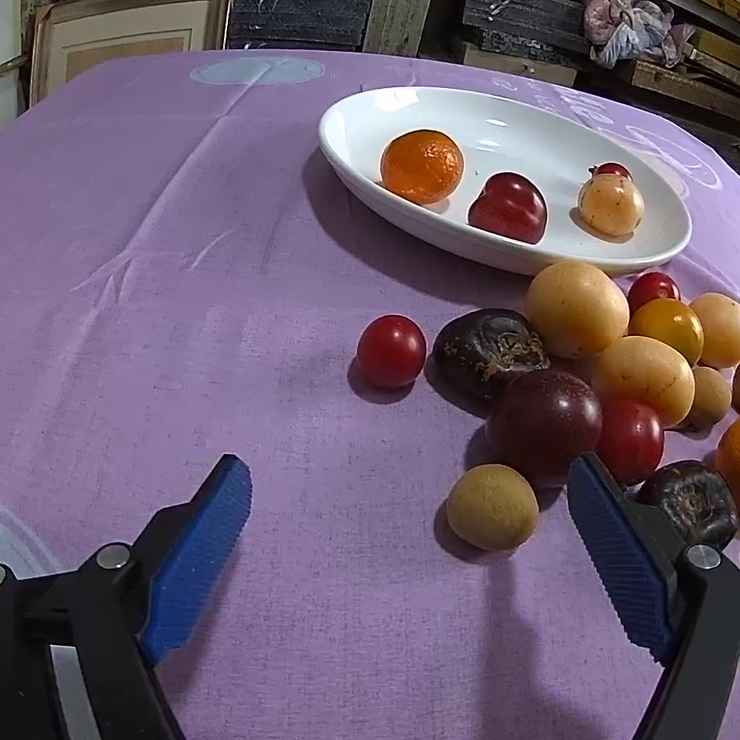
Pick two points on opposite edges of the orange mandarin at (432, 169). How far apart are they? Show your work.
True size ≈ 4.6 cm
Opposite edges: (385, 146), (459, 183)
Size in the image = sqrt((459 - 385)^2 + (183 - 146)^2) = 83 px
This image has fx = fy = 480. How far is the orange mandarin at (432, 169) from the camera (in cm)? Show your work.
Distance = focal length * true size / size in the image = 480 * 4.6 / 83 = 26.6 cm
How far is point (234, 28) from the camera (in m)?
1.099
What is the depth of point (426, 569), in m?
0.136
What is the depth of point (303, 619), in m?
0.118
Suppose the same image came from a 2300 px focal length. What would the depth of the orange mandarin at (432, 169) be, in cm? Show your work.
Distance = focal length * true size / size in the image = 2300 * 4.6 / 83 = 127.5 cm
